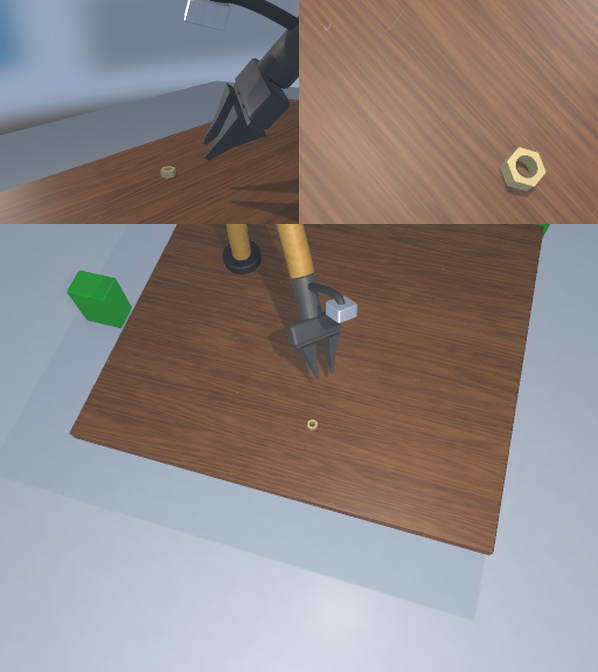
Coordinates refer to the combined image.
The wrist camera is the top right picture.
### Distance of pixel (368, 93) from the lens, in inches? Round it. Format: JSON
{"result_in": 9}

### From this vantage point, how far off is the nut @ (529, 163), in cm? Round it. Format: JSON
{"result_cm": 24}

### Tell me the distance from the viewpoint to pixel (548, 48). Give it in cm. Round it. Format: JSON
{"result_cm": 28}

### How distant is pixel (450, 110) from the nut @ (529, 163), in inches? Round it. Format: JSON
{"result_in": 2}

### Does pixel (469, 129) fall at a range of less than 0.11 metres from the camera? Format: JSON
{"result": false}

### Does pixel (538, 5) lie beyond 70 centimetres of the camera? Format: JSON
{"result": false}

